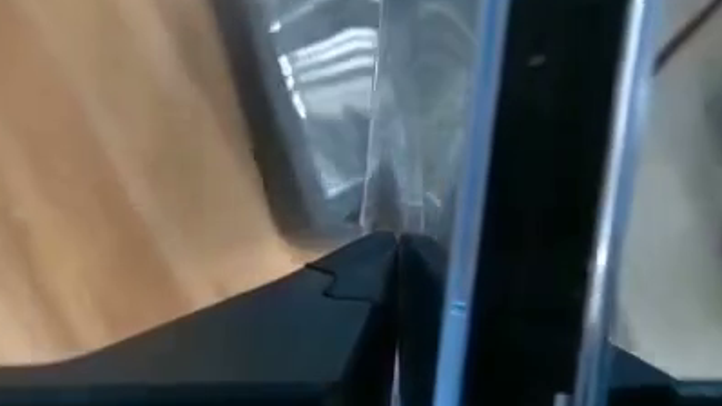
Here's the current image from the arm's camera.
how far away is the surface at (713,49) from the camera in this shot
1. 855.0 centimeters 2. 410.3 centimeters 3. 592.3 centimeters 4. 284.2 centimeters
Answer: 4. 284.2 centimeters
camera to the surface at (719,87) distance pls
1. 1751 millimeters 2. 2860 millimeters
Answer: 2. 2860 millimeters
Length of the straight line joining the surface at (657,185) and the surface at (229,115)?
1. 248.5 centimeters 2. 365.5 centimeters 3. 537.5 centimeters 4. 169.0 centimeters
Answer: 1. 248.5 centimeters
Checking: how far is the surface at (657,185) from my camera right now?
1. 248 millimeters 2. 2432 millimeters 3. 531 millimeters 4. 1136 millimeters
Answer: 2. 2432 millimeters
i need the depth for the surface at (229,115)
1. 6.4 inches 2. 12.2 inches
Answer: 2. 12.2 inches
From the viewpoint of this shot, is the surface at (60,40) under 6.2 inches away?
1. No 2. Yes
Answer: 1. No
